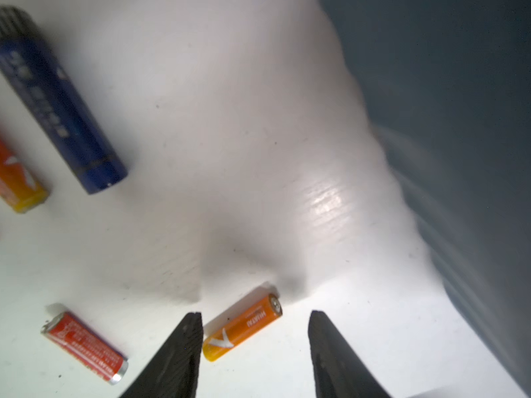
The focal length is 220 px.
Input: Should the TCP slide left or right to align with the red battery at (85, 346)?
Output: Left for the red battery at (85, 346).
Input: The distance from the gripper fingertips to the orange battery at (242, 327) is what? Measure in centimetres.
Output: I'd put it at 1.2 centimetres.
